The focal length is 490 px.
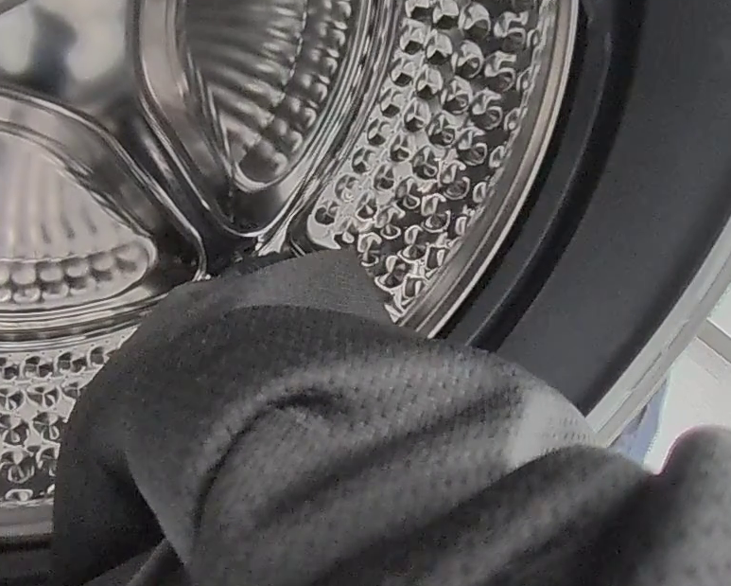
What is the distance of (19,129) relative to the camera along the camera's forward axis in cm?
24.0

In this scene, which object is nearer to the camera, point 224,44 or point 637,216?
point 637,216

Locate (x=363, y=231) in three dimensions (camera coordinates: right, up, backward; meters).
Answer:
(-0.001, 0.049, -0.396)

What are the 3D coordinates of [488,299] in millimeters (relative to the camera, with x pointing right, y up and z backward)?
(52, -3, -210)

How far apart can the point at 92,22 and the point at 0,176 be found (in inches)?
4.64

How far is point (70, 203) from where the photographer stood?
0.947ft

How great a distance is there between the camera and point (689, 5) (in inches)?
4.24

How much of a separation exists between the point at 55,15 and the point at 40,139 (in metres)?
0.08

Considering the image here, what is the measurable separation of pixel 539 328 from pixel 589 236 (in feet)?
0.13

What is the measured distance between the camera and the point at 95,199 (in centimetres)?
29.9

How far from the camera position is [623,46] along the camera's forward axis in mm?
137

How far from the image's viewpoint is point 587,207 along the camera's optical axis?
0.17 meters

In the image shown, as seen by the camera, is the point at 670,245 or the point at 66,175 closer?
the point at 670,245

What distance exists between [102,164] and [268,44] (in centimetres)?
15.0

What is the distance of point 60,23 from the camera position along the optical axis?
21.1cm

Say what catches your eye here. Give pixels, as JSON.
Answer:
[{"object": "garment", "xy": [443, 560]}]

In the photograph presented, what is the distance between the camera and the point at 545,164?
0.618ft
